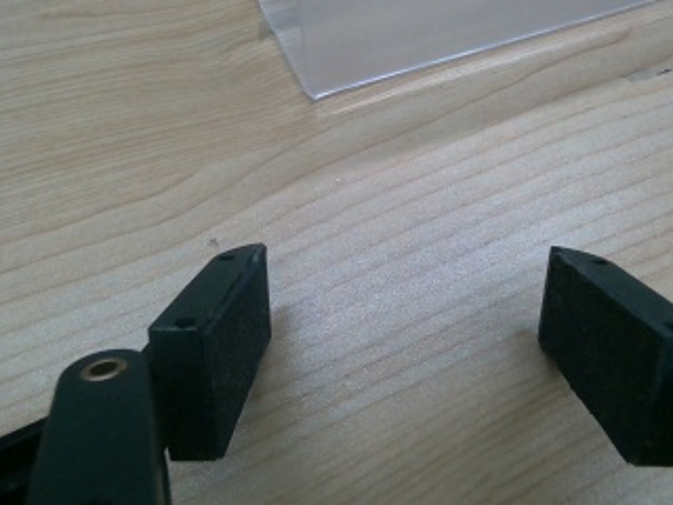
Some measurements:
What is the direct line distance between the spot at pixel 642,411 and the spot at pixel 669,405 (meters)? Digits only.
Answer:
0.004
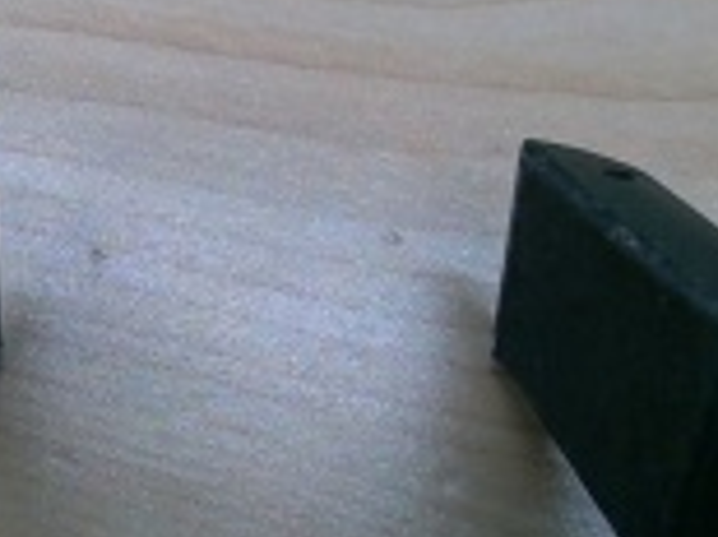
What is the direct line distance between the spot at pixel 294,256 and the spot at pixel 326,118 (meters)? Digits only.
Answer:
0.019
